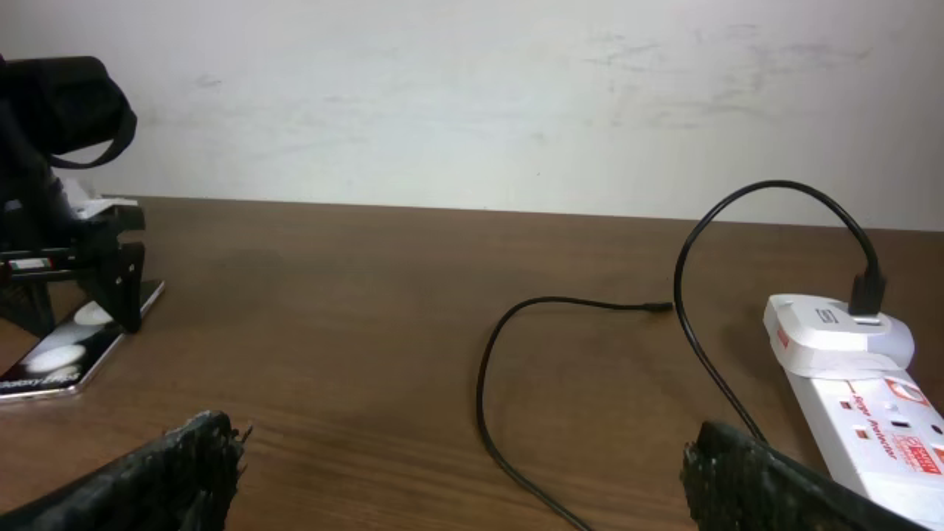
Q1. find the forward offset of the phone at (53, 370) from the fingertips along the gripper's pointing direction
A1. 24.0 centimetres.

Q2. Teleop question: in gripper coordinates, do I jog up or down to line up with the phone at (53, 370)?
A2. Down.

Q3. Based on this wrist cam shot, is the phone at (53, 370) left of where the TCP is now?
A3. Yes.

